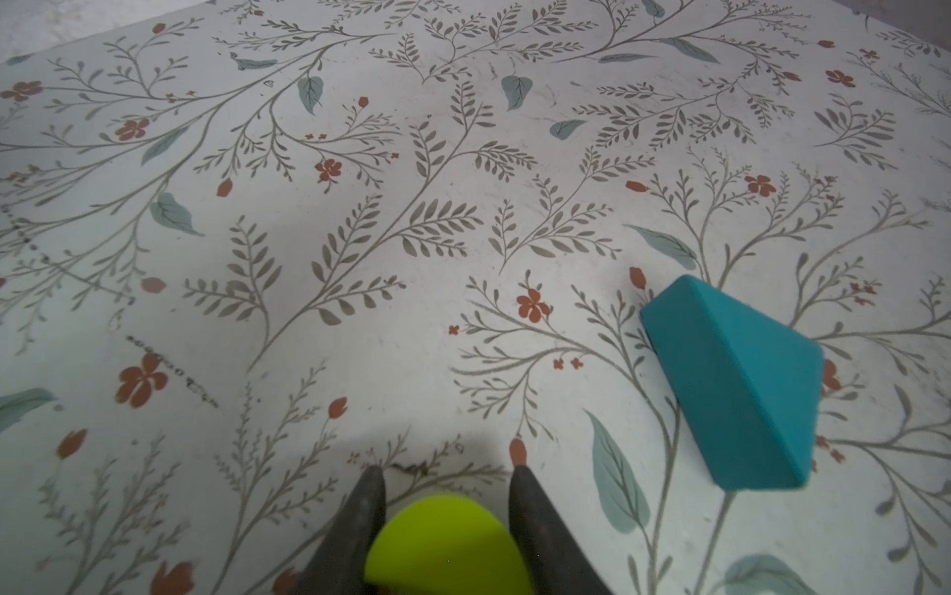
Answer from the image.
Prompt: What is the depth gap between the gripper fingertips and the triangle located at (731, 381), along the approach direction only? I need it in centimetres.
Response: 0.9 cm.

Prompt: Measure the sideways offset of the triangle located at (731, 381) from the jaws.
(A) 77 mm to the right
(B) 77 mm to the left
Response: A

